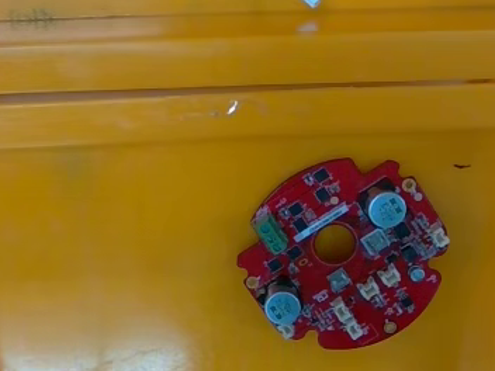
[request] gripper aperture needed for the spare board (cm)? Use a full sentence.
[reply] For the spare board, the width is 9.0 centimetres.
